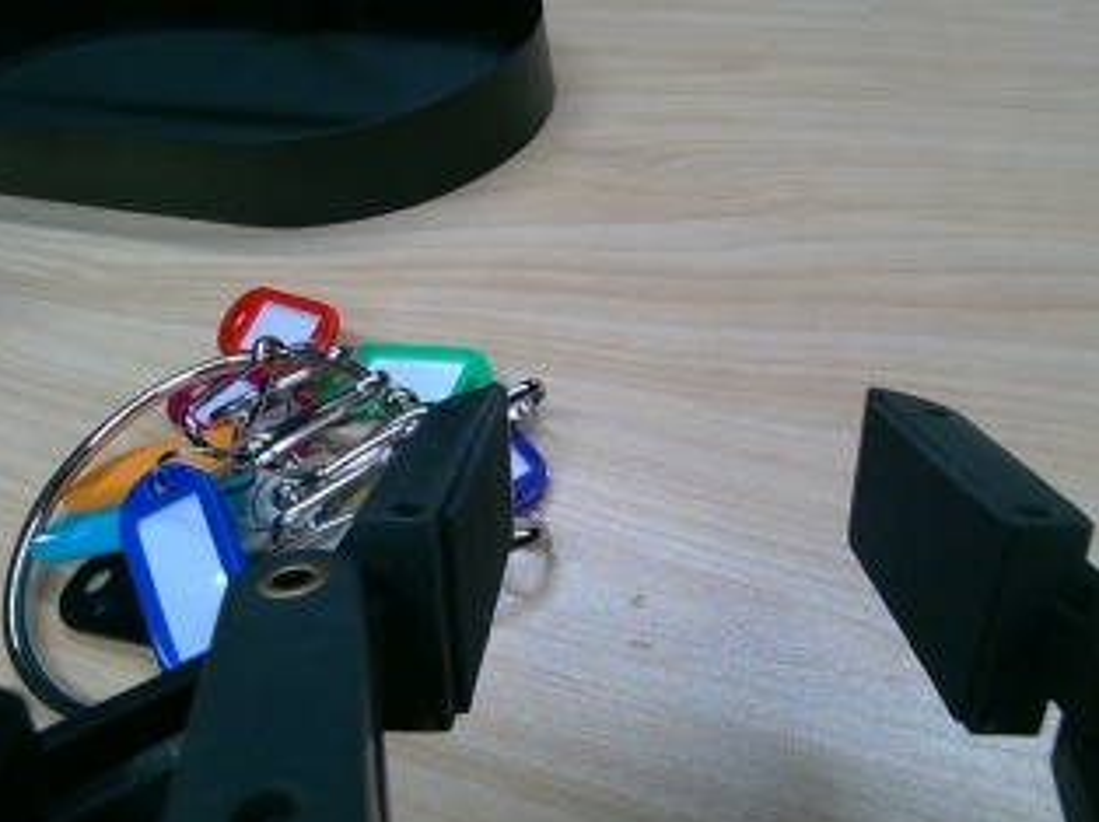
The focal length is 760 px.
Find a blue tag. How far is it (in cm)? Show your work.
Position in the image: (176, 526)
Edge pixels: (135, 575), (235, 546)
Apparent size = √((235 − 135)² + (575 − 546)²) = 104 px
Actual size ≈ 1.9 cm
Depth = focal length × actual size ÷ apparent size = 760 × 1.9 ÷ 104 = 13.9 cm
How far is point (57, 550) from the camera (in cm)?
15.2
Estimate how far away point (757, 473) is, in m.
0.165
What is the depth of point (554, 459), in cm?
17.2
